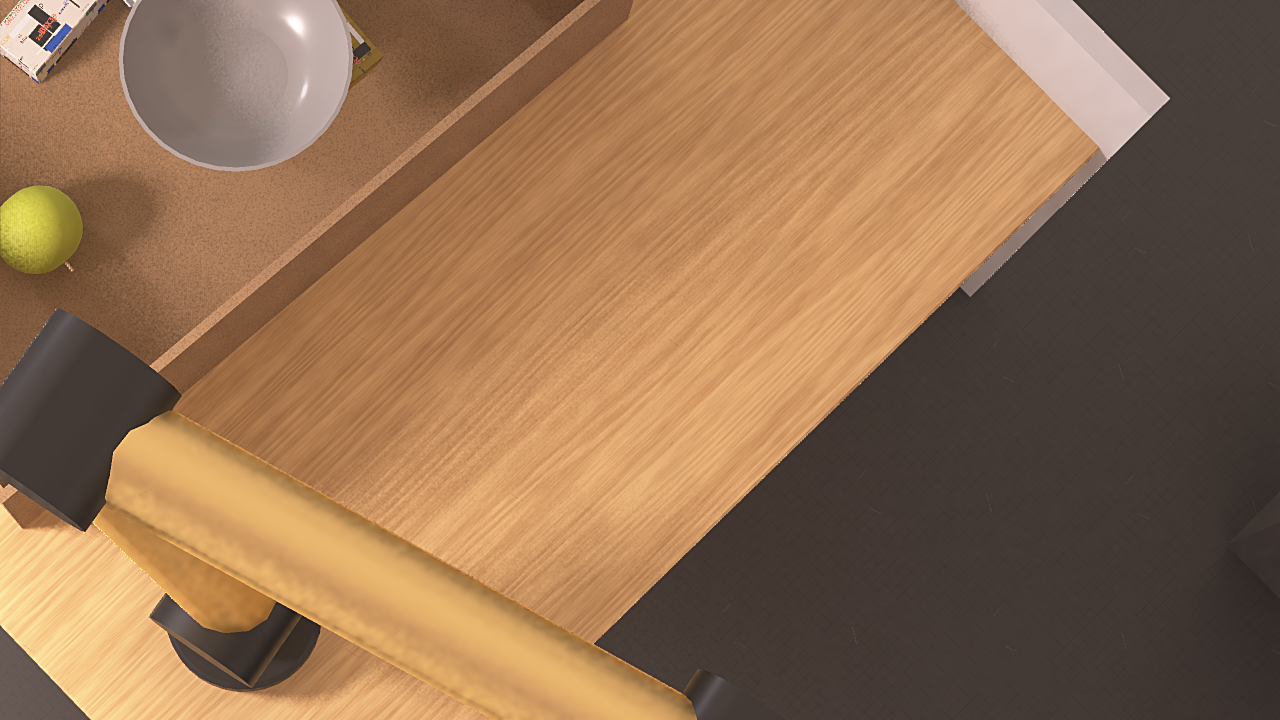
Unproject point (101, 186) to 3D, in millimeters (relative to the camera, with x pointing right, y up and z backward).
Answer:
(-405, 131, -2784)

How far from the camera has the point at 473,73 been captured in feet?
9.252

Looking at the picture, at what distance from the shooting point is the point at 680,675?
3.408 meters

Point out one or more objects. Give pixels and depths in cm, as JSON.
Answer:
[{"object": "bowl", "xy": [235, 76], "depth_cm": 268.7}]

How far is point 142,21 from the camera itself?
266.0cm

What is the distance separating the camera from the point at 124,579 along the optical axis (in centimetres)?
274.4

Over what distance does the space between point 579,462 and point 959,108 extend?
40.3cm

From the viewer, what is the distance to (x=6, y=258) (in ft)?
8.945

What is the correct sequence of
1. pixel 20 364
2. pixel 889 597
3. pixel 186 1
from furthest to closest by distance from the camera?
pixel 889 597 > pixel 186 1 > pixel 20 364

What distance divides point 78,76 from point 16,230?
0.493 ft

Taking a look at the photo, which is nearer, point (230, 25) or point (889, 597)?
point (230, 25)

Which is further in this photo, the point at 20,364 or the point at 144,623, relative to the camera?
the point at 144,623

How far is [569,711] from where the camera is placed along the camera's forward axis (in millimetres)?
2149

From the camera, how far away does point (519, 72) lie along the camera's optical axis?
2.668 m

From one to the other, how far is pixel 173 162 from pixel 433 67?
0.210m

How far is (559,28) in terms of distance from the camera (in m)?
2.659

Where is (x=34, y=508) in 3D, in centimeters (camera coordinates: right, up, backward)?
(-44.2, -10.8, -270.2)

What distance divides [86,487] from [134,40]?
0.655 meters
